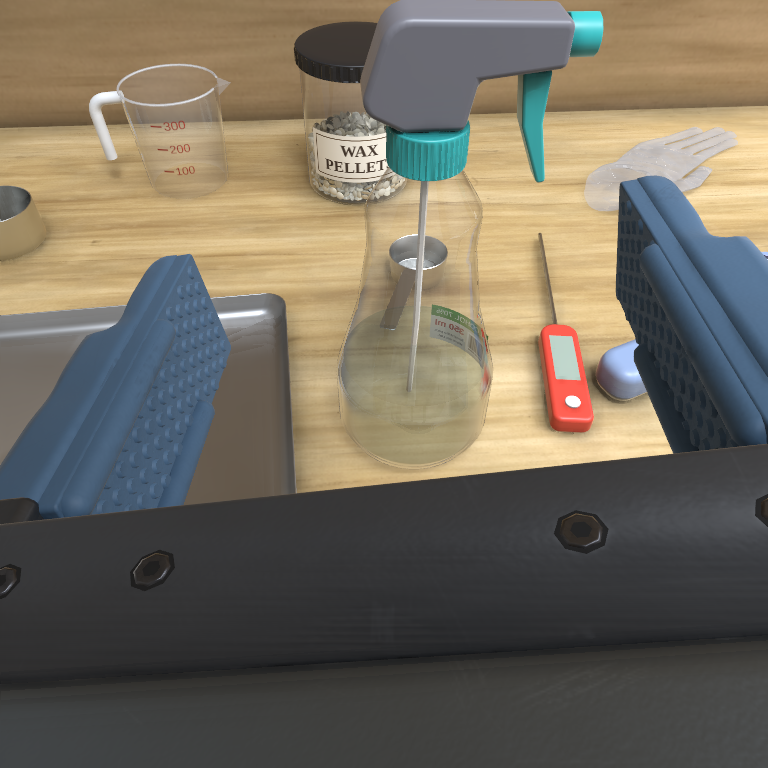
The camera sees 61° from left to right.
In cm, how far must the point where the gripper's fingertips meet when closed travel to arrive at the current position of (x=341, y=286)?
36.3

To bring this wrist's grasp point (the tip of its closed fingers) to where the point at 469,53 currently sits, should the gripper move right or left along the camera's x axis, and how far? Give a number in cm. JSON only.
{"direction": "right", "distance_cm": 2.7}

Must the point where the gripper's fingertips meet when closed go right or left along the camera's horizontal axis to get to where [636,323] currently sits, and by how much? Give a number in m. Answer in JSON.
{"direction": "right", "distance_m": 0.048}

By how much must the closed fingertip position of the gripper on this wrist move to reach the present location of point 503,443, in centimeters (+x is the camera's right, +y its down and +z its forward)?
(7.0, 6.3, 25.3)

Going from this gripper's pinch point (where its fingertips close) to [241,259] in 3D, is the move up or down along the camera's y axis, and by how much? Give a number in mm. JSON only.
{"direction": "up", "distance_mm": 76}

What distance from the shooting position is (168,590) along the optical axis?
0.212 feet

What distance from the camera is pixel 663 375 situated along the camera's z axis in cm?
11.8

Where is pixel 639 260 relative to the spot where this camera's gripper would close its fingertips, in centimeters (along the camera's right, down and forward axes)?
(4.5, 0.2, -2.4)

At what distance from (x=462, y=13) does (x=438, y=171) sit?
0.191 feet

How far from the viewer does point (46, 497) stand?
94 millimetres

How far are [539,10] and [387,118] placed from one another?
0.07 metres

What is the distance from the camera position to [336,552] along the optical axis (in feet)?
0.21

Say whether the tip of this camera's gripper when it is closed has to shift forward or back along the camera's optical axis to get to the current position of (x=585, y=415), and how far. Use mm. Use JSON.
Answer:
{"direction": "forward", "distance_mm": 250}

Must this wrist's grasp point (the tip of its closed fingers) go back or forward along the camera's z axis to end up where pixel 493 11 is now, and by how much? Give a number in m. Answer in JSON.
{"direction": "forward", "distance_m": 0.090}

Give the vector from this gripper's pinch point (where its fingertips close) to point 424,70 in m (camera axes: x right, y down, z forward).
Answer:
(0.010, -0.093, 0.095)

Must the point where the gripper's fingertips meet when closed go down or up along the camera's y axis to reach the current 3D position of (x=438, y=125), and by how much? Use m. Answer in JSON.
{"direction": "up", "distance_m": 0.079}

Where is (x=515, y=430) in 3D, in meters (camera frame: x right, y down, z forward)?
(0.083, 0.030, 0.411)

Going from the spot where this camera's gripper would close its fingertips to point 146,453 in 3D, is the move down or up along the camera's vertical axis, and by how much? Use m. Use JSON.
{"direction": "down", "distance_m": 0.039}

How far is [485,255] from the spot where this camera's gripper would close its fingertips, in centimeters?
40.3

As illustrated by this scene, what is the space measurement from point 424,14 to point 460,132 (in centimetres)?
4.7
